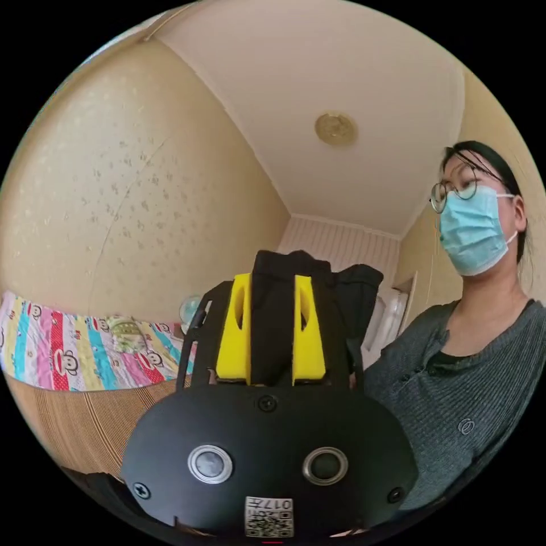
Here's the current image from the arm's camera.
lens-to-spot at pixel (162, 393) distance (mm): 813
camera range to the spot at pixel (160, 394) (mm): 789
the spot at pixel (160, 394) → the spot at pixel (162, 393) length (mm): 24
